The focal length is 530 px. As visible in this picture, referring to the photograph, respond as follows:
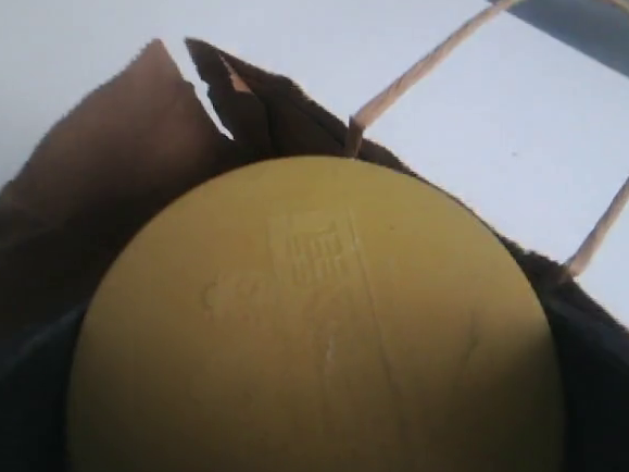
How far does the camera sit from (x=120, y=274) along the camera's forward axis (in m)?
0.09

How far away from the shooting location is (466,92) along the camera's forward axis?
46.2 centimetres

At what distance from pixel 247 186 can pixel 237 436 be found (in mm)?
44

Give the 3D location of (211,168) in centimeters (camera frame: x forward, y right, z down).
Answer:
(23.7, -4.6, -3.0)

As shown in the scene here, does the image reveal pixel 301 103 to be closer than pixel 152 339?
No

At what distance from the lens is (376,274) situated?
3.26 inches

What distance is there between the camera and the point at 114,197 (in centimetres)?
20.0

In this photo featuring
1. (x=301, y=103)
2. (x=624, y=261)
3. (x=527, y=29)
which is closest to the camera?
(x=301, y=103)

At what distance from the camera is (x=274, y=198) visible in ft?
0.30

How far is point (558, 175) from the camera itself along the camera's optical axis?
0.43m

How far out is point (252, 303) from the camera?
0.08 meters

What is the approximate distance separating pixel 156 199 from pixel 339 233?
0.500ft

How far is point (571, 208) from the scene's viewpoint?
426 millimetres

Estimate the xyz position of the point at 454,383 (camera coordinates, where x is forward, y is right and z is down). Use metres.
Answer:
(0.076, 0.019, 0.020)

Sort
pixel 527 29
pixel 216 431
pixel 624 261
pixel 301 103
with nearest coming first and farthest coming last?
pixel 216 431 → pixel 301 103 → pixel 624 261 → pixel 527 29

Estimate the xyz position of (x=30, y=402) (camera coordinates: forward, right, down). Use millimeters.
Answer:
(76, -40, 23)

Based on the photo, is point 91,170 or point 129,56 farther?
point 129,56

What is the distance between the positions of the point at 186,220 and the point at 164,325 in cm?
2.0

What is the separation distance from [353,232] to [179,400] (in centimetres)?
3.6

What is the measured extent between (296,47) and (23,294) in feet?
1.17

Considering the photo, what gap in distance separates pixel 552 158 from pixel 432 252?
0.40 m

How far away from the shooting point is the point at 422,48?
18.73 inches

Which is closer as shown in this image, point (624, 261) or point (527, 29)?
point (624, 261)
